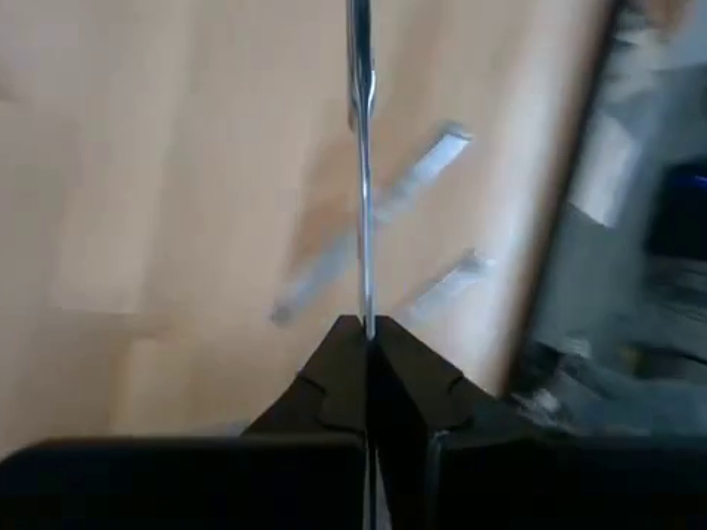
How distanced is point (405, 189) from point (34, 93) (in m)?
0.251

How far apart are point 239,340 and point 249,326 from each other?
0.012 meters

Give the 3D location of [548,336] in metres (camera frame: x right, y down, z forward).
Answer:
(0.203, 0.075, 0.518)

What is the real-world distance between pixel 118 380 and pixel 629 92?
2.018m

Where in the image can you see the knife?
(364, 162)

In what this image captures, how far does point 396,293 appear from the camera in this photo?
1.300 feet

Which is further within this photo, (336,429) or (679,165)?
(679,165)

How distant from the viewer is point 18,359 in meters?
0.237

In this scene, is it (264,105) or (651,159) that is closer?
(264,105)

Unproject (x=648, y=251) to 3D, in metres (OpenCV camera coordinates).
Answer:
(1.601, -0.076, 2.726)

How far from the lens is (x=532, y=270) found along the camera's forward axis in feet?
1.664

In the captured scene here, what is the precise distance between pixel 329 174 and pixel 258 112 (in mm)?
66

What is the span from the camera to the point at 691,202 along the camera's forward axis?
2575mm

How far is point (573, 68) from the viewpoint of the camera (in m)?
0.477

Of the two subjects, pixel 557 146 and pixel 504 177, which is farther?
pixel 557 146

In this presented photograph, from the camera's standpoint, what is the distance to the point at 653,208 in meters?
2.653

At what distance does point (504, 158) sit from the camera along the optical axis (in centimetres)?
44.3

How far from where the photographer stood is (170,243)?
0.273 meters
